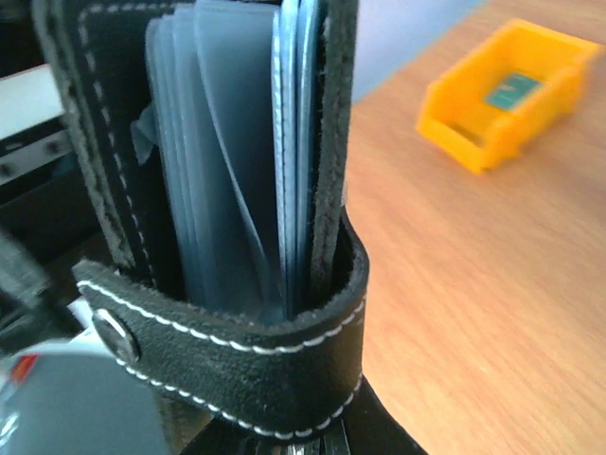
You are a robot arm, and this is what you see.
**Is point (x=430, y=123) nearer to the camera than point (x=544, y=399), or the other way round?**
point (x=544, y=399)

**Would you say point (x=583, y=194) is behind point (x=257, y=180), depth-wise, from the camera's view? Answer yes or no.**
yes

**Say which is nearer to the lens: point (x=308, y=194) or point (x=564, y=126).**
point (x=308, y=194)

**Let me know the depth of point (x=434, y=375). I need it in centimetres.**
39.6 centimetres

**how far apart point (x=583, y=194) and point (x=257, y=180)
I need it in centimetres.**
48.2 centimetres

